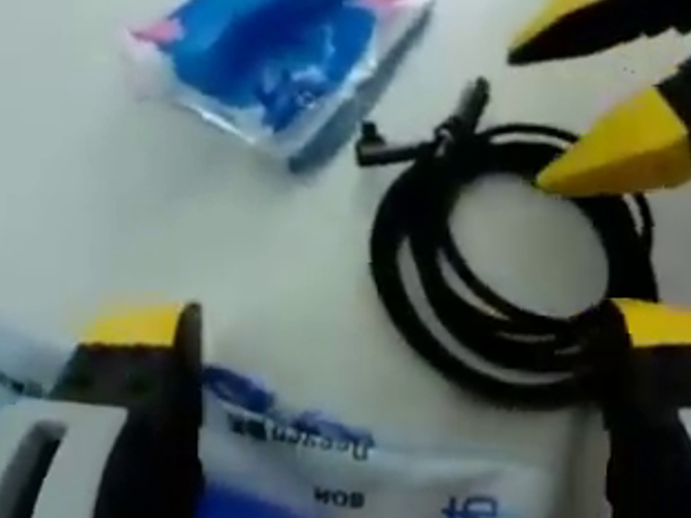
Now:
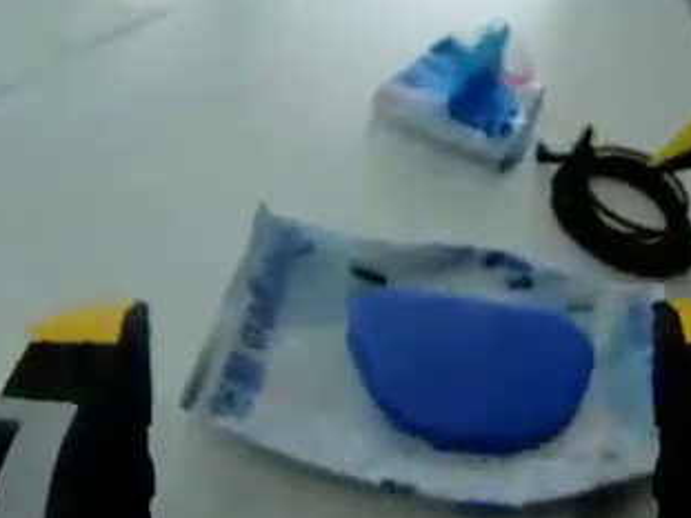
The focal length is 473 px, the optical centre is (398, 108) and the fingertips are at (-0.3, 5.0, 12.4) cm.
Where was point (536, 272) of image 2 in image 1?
[273, 414]
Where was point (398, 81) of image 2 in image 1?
[173, 17]
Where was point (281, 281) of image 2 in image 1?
out of view
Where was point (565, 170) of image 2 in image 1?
[409, 179]
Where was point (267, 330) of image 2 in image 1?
out of view
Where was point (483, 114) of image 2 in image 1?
[277, 68]
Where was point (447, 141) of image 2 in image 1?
[207, 121]
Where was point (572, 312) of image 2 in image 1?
[324, 504]
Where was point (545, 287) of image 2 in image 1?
[283, 450]
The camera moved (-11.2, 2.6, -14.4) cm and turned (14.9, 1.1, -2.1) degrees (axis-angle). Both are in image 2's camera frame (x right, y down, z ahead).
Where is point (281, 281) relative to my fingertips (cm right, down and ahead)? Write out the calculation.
Match in image 1: out of view, so can't triangulate
Estimated depth ≈ 18.8 cm
Right of the camera ≈ -5.0 cm
Down from the camera ≈ 7.4 cm
From the fingertips = (right, down, depth) - fingertips = (-5.0, 7.4, 18.8) - (-0.3, 5.0, 12.4) = (-4.7, 2.4, 6.4) cm
Would the fingertips close on that exact spot? no
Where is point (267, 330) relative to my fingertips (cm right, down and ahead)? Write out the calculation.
Match in image 1: out of view, so can't triangulate
Estimated depth ≈ 17.1 cm
Right of the camera ≈ -5.3 cm
Down from the camera ≈ 8.9 cm
From the fingertips = (right, down, depth) - fingertips = (-5.3, 8.9, 17.1) - (-0.3, 5.0, 12.4) = (-5.0, 3.9, 4.7) cm
Would the fingertips close on that exact spot? no
